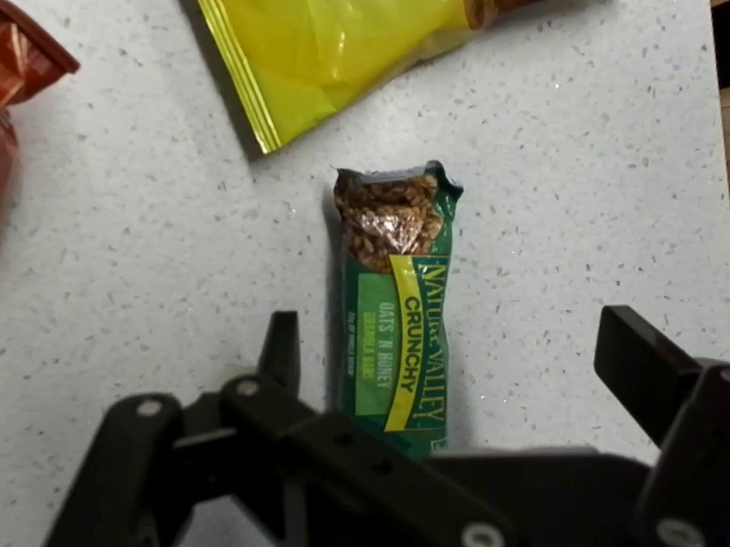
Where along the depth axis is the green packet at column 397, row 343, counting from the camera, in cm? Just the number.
21.5

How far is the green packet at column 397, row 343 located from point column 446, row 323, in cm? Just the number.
3.7

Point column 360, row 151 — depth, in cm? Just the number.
22.5

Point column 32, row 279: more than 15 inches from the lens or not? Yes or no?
No

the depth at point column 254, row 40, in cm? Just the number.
19.4

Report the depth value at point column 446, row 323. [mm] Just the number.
244

